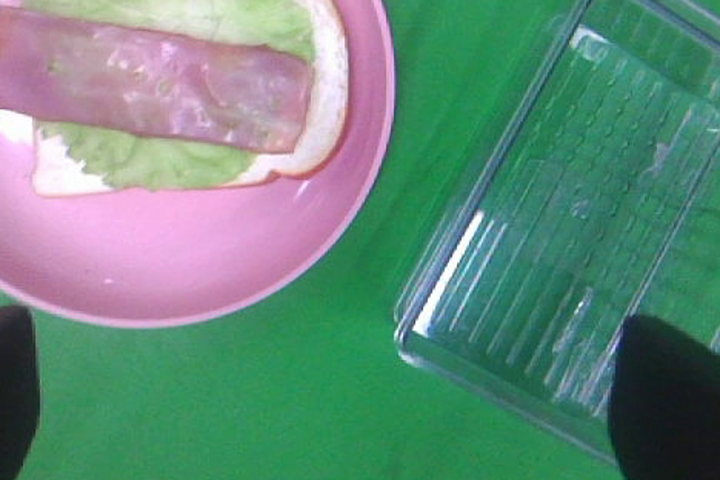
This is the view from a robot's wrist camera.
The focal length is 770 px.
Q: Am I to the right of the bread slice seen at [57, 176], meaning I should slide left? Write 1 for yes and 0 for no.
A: 1
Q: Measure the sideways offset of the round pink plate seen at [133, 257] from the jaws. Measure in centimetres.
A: left 8 cm
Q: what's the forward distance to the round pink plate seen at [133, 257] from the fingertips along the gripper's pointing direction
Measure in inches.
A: approximately 8 in
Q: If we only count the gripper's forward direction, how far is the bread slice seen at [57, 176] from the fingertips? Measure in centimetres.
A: approximately 19 cm
